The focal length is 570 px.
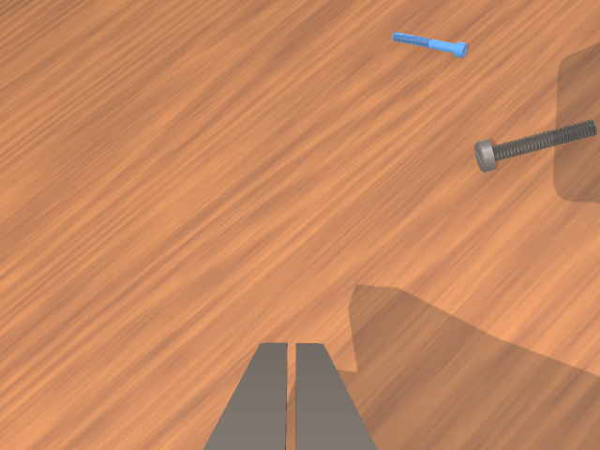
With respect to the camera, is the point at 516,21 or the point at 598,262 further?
the point at 516,21

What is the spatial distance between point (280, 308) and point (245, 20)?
16.9 cm

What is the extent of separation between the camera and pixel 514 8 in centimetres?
25.1

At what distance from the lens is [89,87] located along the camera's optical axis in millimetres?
298

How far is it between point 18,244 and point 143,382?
0.097 m

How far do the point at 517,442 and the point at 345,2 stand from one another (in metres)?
0.216

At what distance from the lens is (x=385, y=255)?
0.654ft

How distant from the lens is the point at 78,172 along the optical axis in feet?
0.864

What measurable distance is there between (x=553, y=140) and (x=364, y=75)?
88mm

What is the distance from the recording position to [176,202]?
0.238m

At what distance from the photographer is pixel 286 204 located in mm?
223

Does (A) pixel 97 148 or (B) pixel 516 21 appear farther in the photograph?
(A) pixel 97 148

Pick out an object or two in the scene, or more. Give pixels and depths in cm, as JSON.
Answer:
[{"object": "bolt", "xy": [432, 44], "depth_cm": 24.5}]

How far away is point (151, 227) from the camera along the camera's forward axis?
0.234 meters

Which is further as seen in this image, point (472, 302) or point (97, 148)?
point (97, 148)

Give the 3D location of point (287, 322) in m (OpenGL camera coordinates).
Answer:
(-0.004, -0.033, -0.195)

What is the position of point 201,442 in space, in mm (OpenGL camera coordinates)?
(-31, -68, -179)

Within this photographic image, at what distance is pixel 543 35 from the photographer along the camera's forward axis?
23.8 cm
